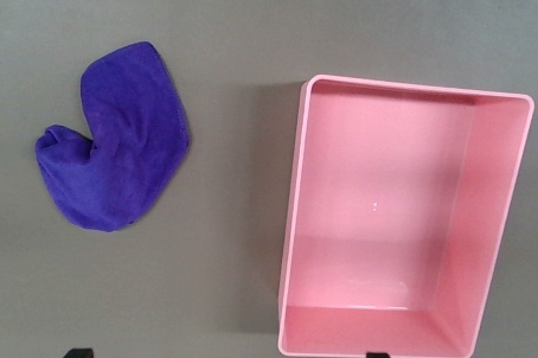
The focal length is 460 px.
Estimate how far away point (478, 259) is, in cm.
54.9
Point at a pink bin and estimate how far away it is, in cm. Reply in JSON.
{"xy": [402, 179], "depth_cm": 58.8}
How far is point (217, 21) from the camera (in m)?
0.522
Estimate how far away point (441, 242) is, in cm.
61.7
